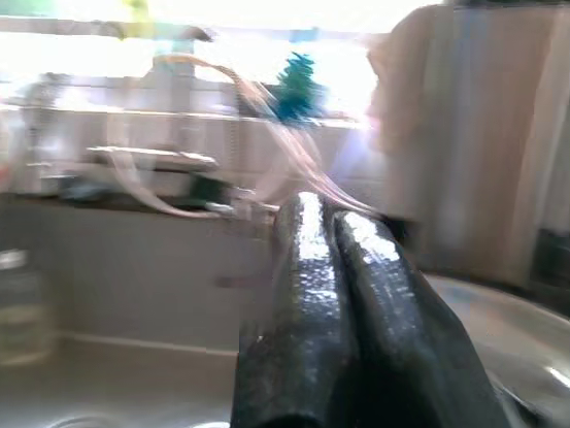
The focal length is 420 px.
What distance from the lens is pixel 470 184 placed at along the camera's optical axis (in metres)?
0.360

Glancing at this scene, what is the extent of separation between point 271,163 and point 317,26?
0.203 m

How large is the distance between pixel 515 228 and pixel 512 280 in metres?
0.047

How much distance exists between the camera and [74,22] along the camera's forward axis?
62.0 cm

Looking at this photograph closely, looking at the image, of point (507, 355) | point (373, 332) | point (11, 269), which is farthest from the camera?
point (11, 269)

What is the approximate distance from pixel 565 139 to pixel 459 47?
0.113 meters

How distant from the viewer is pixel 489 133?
348 mm

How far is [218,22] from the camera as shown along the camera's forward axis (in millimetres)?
579

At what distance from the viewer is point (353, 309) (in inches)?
2.48

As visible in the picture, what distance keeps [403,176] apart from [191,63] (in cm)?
32.3

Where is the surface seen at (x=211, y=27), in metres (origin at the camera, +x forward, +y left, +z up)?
(0.566, 0.101, 0.257)

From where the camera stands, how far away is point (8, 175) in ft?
1.978

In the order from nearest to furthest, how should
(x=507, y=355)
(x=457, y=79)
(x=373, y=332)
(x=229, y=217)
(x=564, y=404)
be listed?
(x=373, y=332) → (x=564, y=404) → (x=507, y=355) → (x=457, y=79) → (x=229, y=217)

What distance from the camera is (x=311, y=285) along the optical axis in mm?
62

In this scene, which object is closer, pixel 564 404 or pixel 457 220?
pixel 564 404

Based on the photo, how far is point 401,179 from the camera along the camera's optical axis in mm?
473

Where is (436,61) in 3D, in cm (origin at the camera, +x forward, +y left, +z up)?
(42.8, -15.5, 15.7)

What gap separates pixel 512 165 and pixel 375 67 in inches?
8.40

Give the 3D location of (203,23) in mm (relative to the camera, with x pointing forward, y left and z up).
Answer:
(565, 113, 263)

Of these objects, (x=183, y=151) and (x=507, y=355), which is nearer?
(x=507, y=355)

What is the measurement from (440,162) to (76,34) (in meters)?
0.567

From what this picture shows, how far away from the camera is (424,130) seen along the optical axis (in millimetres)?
447
